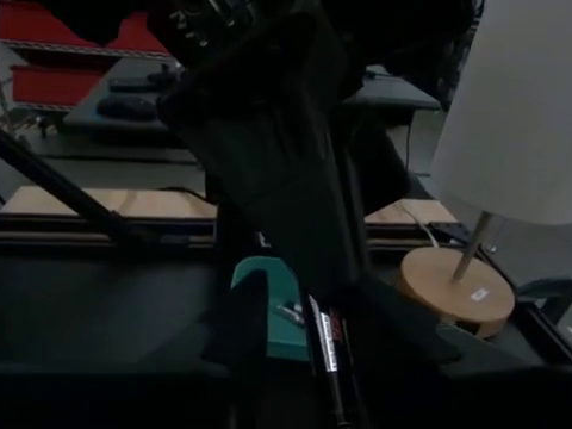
Input: The spot at (163, 117) — depth in cm?
Output: 11.8
Input: Please tell me the depth of the spot at (28, 243) as seen from the camera. Answer in cm.
Output: 49.3
Input: Is the spot at (25, 360) nearer to the camera than the spot at (292, 281), or the other way round?
Output: spot at (25, 360)
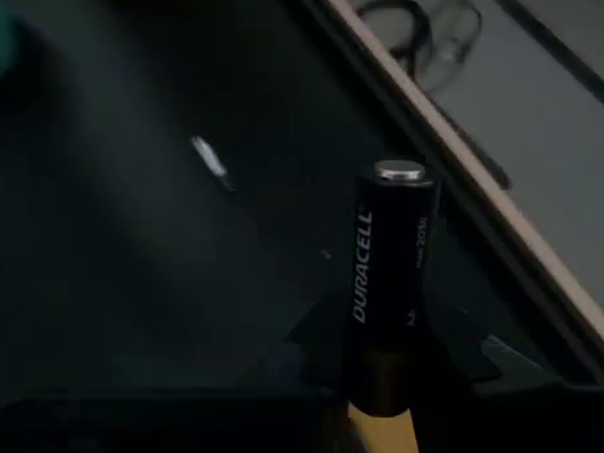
Input: The spot at (168, 326) — depth in cm?
Output: 26.8
Input: Please tell me the depth of the battery near (389, 271) as seen from the camera. Answer in cm.
Output: 7.3
